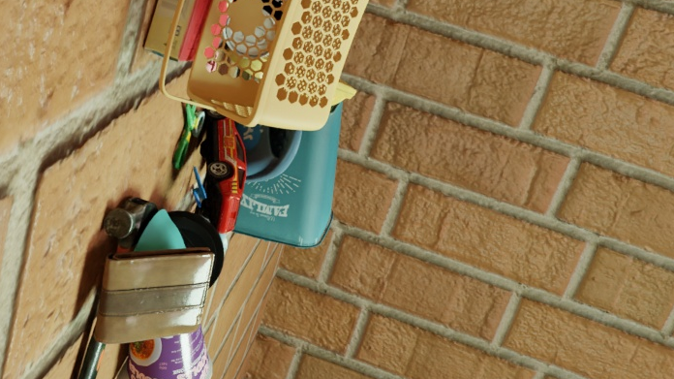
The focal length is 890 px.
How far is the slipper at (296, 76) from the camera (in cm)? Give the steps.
Edge pixels: (222, 71), (341, 82)
True size across the line of sight: about 16.9 cm
Size in the image = sqrt((341 - 222)^2 + (82 - 71)^2) = 120 px
Distance = focal length * true size / size in the image = 890 * 16.9 / 120 = 125.3 cm
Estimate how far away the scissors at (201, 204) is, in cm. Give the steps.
Edge pixels: (192, 170), (227, 246)
True size across the line of sight: about 11.7 cm
Size in the image = sqrt((227 - 192)^2 + (246 - 170)^2) = 84 px
Distance = focal length * true size / size in the image = 890 * 11.7 / 84 = 124.0 cm
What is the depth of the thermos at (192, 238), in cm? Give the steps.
Edge pixels: (173, 211), (214, 285)
True size across the line of sight: about 11.0 cm
Size in the image = sqrt((214 - 173)^2 + (285 - 211)^2) = 85 px
Distance = focal length * true size / size in the image = 890 * 11.0 / 85 = 115.2 cm
